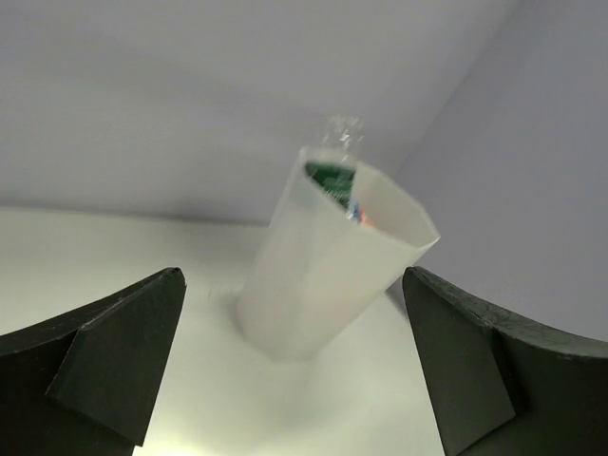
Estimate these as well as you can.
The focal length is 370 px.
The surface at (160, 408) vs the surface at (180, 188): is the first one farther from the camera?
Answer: no
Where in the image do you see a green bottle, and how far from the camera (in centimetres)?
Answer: (331, 177), 45.1 cm
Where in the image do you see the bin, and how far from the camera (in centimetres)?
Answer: (318, 275), 43.4 cm
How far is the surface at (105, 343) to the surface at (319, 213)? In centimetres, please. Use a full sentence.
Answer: distance from the surface at (105, 343) to the surface at (319, 213) is roughly 31.5 cm
